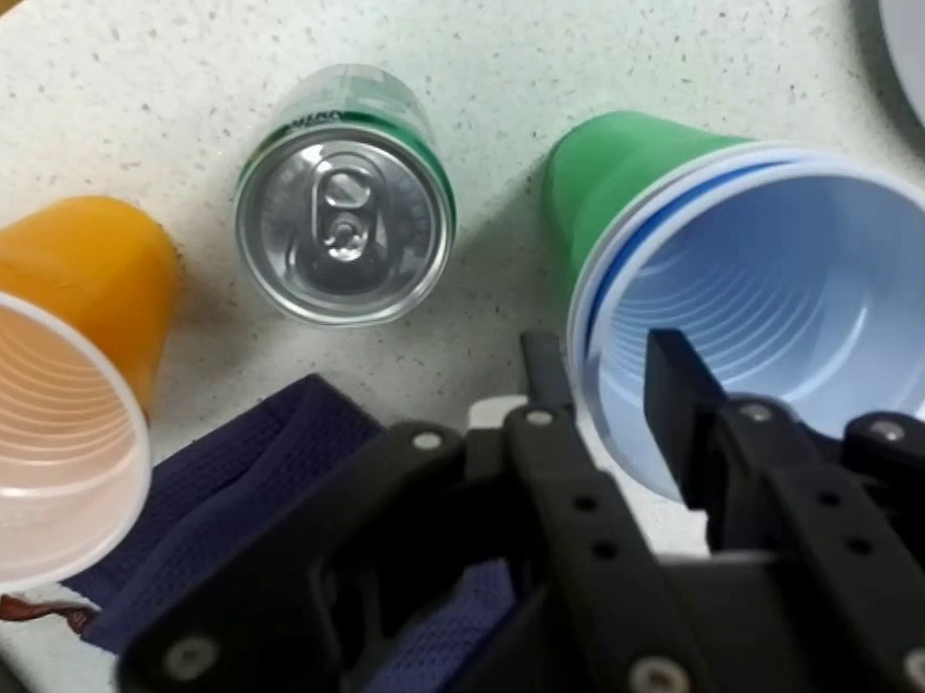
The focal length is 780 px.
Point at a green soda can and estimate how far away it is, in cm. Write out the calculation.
Position in the image: (344, 215)
Endpoints: (237, 195), (452, 195)
Size in pixels = 452 - 237 = 215 px
Real size ~ 5.2 cm
Distance from the camera = focal length * real size / size in pixels = 780 * 5.2 / 215 = 18.9 cm
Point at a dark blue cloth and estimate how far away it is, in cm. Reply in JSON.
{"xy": [259, 461], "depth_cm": 31.8}
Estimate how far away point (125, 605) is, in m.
0.346
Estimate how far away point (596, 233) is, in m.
0.196
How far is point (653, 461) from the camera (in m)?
0.201
